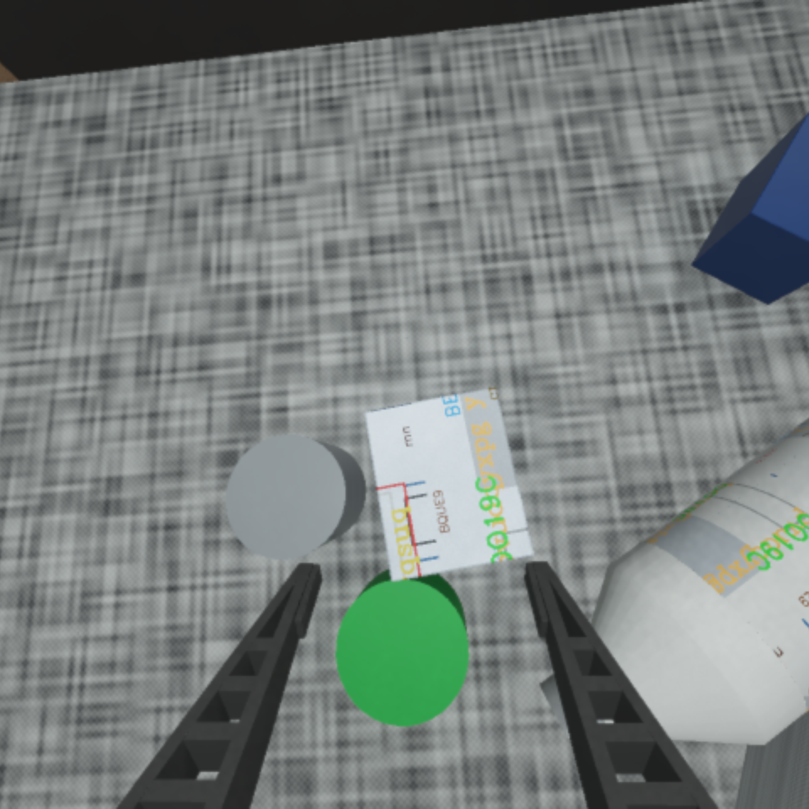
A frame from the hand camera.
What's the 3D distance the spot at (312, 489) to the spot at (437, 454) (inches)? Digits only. 2
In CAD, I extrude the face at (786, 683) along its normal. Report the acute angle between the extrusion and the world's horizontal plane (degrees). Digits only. 76
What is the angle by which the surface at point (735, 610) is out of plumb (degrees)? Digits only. 64
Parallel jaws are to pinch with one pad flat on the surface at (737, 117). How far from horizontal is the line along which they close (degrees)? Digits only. 90
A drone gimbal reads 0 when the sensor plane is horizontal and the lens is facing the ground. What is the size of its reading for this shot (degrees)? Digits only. 12
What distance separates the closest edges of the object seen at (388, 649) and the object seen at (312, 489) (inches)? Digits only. 1
